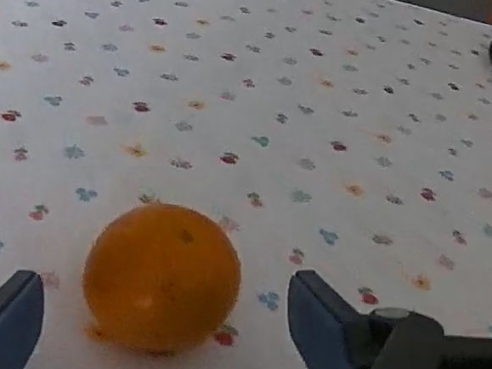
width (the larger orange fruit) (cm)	4.0
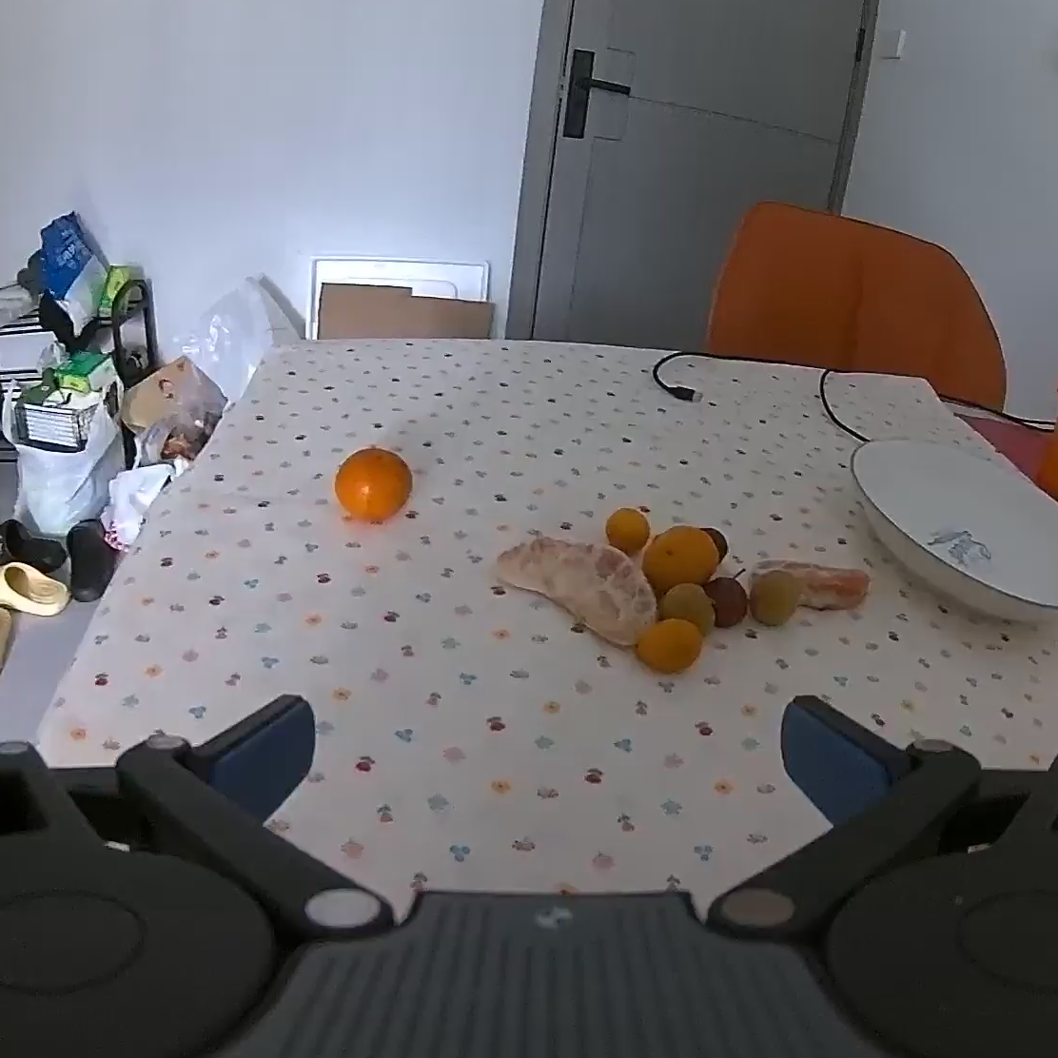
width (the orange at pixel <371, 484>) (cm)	4.2
